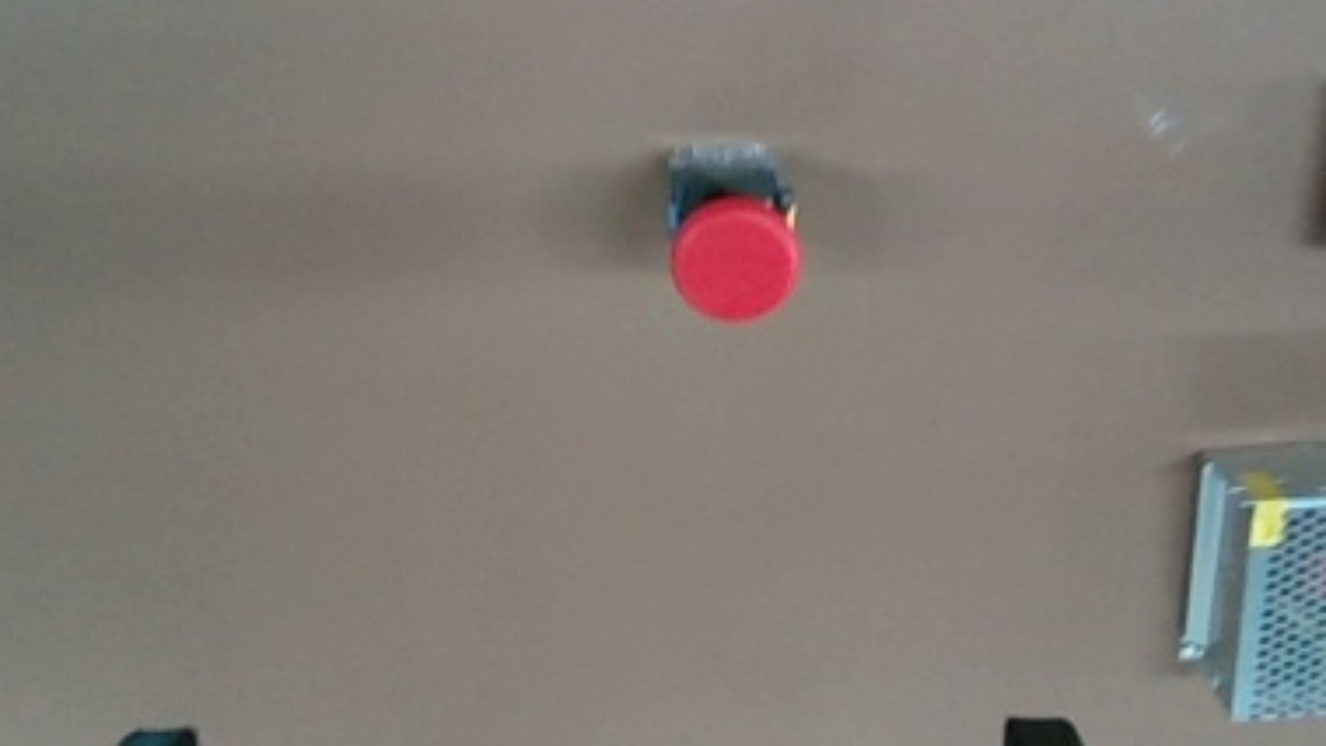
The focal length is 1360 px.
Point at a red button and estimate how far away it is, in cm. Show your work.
Pixel: (736, 253)
Endpoints: (673, 259), (799, 259)
Span in pixels = 799 - 673 = 126 px
Actual span: about 3.8 cm
Distance = focal length * actual span / span in pixels = 1360 * 3.8 / 126 = 41.0 cm
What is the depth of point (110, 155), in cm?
45.8
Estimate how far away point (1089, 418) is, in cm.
51.4
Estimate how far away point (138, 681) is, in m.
0.532
